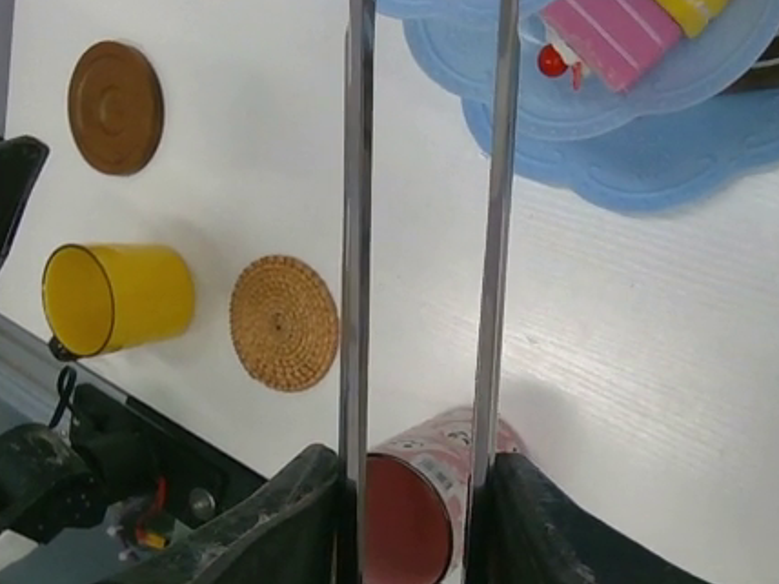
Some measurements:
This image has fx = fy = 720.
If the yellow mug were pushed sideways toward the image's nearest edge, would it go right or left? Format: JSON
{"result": "left"}

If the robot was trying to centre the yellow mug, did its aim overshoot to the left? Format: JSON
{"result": "no"}

